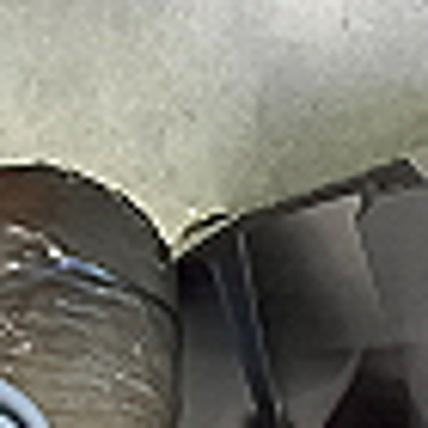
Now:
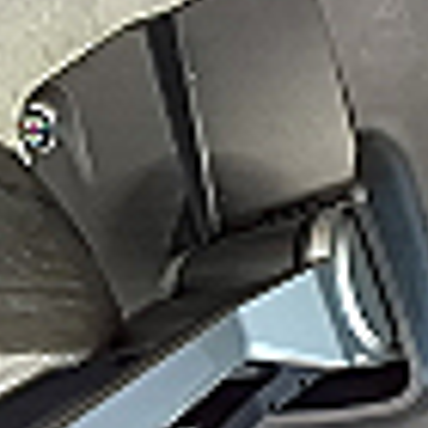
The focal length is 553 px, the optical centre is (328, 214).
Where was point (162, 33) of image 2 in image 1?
[228, 256]
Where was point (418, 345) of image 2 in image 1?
out of view
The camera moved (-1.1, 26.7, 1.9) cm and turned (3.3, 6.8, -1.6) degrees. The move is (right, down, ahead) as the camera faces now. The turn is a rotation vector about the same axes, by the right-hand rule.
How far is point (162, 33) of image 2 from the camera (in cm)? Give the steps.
In image 1: (228, 256)
Lens distortion: small
Without the rotation = (228, 256) rotated by (-3.3, -6.8, 1.6) degrees = (156, 286)
Shift in y = 286 - 33 = 253 px
Pixels from centre = 286 - 214 = 72 px
Depth = (focal length × move down - pixels from centre × move ahead) / shift = (553 × 26.7 - 72 × 1.9) / 253 = (14765.1 - 136.8) / 253 = 14628.3 / 253 = 57.8 cm
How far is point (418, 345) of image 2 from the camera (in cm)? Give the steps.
In image 1: out of view, so can't triangulate
Estimated depth ≈ 42.3 cm
